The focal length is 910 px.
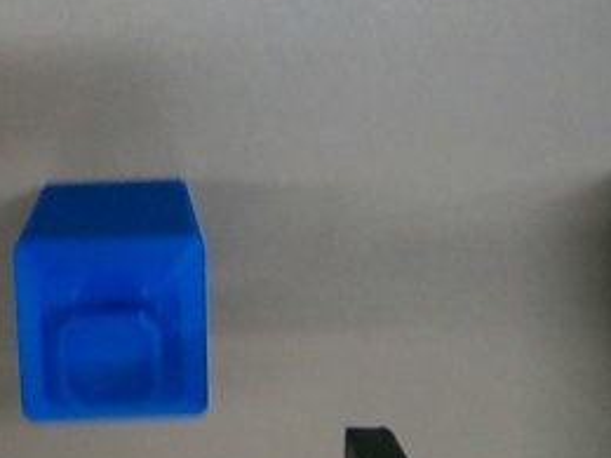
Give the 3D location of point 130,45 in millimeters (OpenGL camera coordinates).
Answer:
(-53, 55, -266)

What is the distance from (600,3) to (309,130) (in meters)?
0.098

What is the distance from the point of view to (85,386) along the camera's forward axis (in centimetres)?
21.9

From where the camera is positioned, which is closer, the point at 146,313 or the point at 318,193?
the point at 146,313

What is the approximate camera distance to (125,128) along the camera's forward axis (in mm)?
272

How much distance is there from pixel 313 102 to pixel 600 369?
130 mm

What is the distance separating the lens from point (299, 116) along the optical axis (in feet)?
0.925

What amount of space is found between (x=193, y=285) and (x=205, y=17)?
0.299 ft

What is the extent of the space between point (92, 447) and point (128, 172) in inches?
3.61

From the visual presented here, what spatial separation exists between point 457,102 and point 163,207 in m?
0.102

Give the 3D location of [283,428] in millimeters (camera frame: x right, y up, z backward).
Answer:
(-9, -64, -307)

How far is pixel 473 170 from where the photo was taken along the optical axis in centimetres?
29.7

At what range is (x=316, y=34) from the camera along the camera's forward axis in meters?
0.276

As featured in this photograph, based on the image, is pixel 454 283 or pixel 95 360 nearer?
pixel 95 360

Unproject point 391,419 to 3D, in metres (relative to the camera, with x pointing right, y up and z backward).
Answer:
(0.026, -0.061, -0.314)

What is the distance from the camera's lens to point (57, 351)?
0.216 meters

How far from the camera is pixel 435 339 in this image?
12.19 inches

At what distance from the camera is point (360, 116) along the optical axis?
28.6cm

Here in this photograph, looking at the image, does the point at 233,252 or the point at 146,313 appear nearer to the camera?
the point at 146,313

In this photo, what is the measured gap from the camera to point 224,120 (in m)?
0.278
